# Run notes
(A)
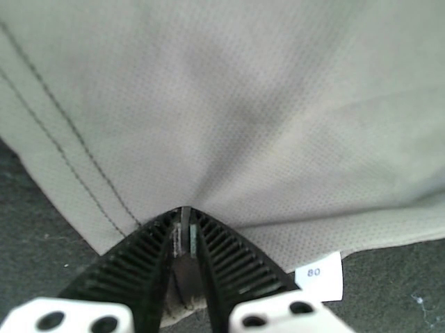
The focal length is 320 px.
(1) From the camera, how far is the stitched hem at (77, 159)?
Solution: 13.9 cm
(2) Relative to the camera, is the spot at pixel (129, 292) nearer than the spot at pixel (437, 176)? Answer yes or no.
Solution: yes
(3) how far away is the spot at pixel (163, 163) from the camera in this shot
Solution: 14.0 cm
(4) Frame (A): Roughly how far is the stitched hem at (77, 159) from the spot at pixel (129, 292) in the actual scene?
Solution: 6.9 cm
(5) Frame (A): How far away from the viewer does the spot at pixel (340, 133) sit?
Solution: 13.4 cm
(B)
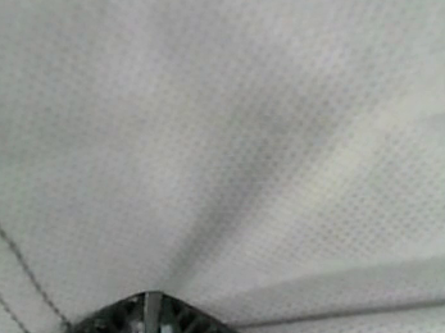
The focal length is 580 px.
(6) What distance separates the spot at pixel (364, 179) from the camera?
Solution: 12.5 cm
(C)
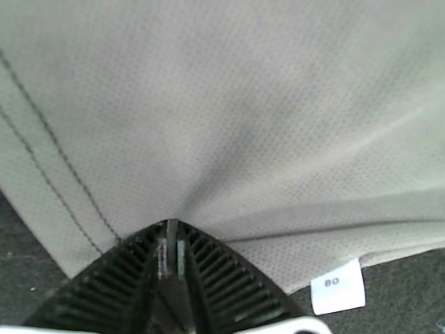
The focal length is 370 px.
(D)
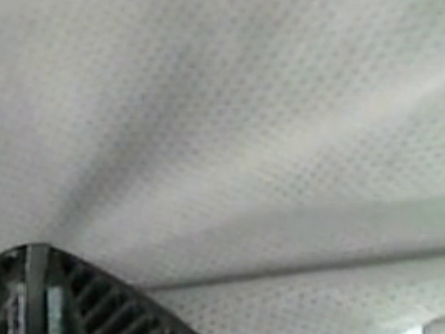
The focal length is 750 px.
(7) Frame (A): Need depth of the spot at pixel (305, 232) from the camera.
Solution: 15.2 cm
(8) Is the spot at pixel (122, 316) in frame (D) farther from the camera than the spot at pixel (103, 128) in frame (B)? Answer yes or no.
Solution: no
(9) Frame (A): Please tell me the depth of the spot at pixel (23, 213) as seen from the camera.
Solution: 13.8 cm
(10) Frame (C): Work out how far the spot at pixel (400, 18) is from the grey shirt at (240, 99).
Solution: 5.5 cm
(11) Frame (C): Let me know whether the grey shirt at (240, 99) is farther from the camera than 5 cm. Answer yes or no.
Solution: yes
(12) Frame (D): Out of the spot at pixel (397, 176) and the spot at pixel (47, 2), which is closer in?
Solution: the spot at pixel (47, 2)
